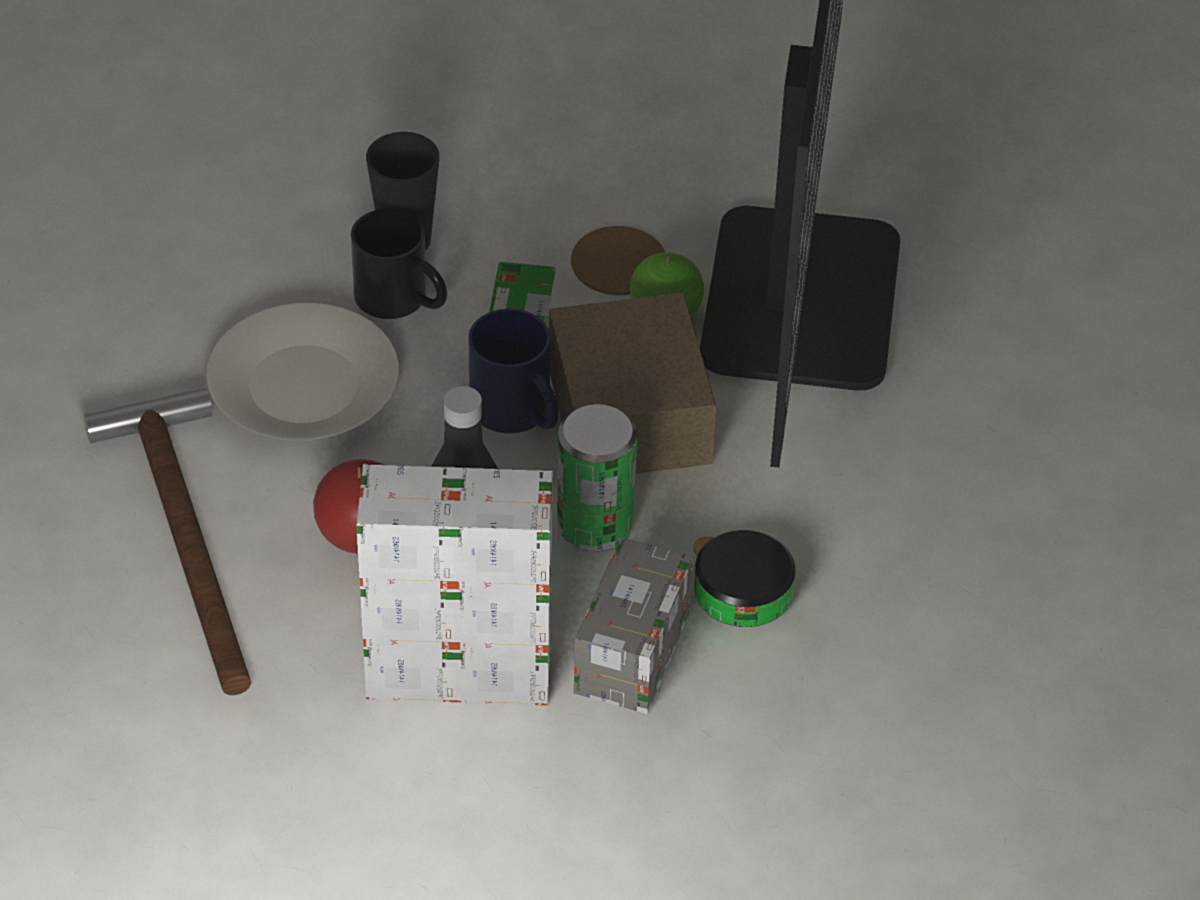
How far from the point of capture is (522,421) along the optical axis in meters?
2.85

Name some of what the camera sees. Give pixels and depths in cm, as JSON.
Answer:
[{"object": "hammer", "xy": [180, 515], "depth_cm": 275.0}, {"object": "can", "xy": [596, 477], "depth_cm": 269.0}]

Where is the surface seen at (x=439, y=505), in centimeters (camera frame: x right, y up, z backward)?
(-12.5, -4.3, -250.5)

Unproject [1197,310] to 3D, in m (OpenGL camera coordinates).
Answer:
(0.553, 0.129, -2.979)

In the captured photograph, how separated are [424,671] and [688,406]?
347mm

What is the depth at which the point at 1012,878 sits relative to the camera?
8.345 feet

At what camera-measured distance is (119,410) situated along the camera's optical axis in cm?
283.0

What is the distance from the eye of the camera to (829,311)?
116.30 inches

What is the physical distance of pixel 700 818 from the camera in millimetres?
2577

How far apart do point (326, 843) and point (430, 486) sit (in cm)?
29.8

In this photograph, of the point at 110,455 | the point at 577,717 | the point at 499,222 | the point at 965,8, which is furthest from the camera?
the point at 965,8

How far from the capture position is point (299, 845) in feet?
8.37

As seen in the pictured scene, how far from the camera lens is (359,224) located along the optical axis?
292.9cm

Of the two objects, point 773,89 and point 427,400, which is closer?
point 427,400

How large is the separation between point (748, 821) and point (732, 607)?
20.1cm

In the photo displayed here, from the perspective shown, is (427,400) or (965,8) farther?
(965,8)

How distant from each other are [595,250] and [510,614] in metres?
0.55

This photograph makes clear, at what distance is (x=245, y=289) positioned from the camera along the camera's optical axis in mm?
2973
